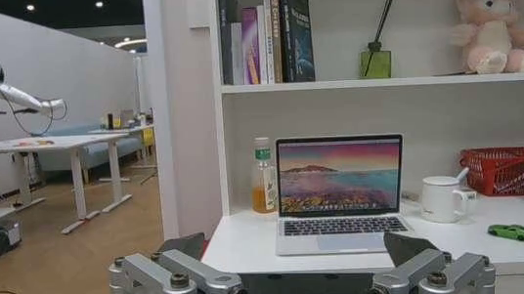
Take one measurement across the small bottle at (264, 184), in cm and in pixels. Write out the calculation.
Real size: about 20.2 cm
Edges: (264, 138), (264, 212)
Size in the image = 212 - 138 = 74 px
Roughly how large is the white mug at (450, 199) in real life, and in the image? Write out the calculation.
Real size: about 10.5 cm
Edges: (421, 198), (469, 201)
Size in the image = sqrt((469 - 421)^2 + (201 - 198)^2) = 48 px
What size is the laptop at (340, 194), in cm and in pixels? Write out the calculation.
Real size: about 29.3 cm
Edges: (278, 197), (399, 192)
Size in the image = sqrt((399 - 278)^2 + (197 - 192)^2) = 121 px
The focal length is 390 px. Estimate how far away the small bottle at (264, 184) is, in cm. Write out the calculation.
Distance = focal length * real size / size in the image = 390 * 20.2 / 74 = 106.5 cm
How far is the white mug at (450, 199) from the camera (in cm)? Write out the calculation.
Distance = focal length * real size / size in the image = 390 * 10.5 / 48 = 85.3 cm
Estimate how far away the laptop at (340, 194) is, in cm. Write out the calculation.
Distance = focal length * real size / size in the image = 390 * 29.3 / 121 = 94.4 cm
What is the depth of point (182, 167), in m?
1.273
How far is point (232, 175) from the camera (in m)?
1.153
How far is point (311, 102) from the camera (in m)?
1.227
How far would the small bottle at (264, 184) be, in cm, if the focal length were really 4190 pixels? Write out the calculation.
Distance = focal length * real size / size in the image = 4190 * 20.2 / 74 = 1143.8 cm
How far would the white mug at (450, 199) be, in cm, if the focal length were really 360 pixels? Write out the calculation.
Distance = focal length * real size / size in the image = 360 * 10.5 / 48 = 78.8 cm
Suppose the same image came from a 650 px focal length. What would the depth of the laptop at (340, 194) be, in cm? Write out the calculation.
Distance = focal length * real size / size in the image = 650 * 29.3 / 121 = 157.4 cm
